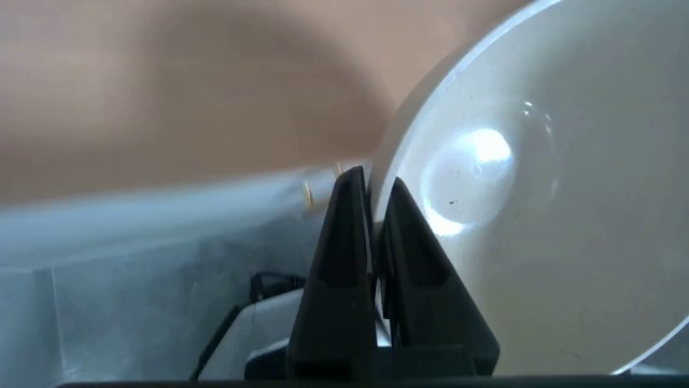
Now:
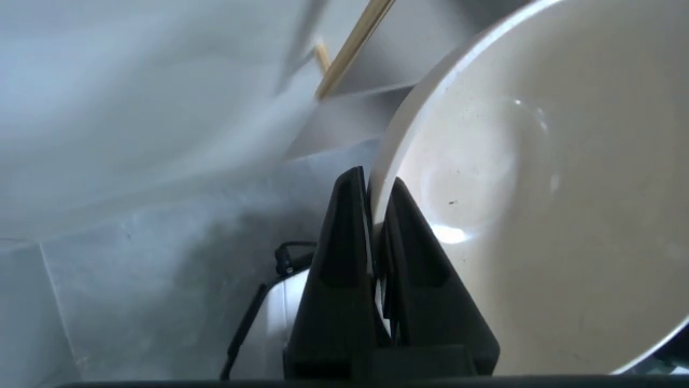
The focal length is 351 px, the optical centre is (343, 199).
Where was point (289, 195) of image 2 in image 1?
[270, 227]
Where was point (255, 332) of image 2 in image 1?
[223, 348]
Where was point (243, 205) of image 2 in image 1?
[229, 230]
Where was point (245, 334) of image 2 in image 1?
[215, 347]
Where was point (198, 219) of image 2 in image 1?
[188, 238]
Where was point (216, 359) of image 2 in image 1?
[183, 364]
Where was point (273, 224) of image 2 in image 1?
[253, 251]
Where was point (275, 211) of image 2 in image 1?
[255, 239]
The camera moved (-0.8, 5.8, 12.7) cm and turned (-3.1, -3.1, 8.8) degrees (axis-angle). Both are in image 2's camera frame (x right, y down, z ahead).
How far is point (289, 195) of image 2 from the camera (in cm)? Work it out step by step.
In image 1: (270, 227)
Lens distortion: small
With the camera's turn undone = (270, 227) rotated by (3.1, 3.1, -8.8) degrees = (293, 217)
Parallax in y = 217 − 195 = 22 px
Pixels from centre = 217 − 199 = 18 px
Depth = (focal length × move down − pixels from centre × move ahead) ÷ parallax = (351 × 5.8 − 18 × 12.7) ÷ 22 = (2035.8 − 228.6) ÷ 22 = 1807.2 ÷ 22 = 82.1 cm
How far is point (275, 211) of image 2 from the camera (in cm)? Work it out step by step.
In image 1: (255, 239)
Lens distortion: small
With the camera's turn undone = (255, 239) rotated by (3.1, 3.1, -8.8) degrees = (281, 231)
Parallax in y = 231 − 211 = 20 px
Pixels from centre = 231 − 199 = 32 px
Depth = (focal length × move down − pixels from centre × move ahead) ÷ parallax = (351 × 5.8 − 32 × 12.7) ÷ 20 = (2035.8 − 406.4) ÷ 20 = 1629.4 ÷ 20 = 81.5 cm
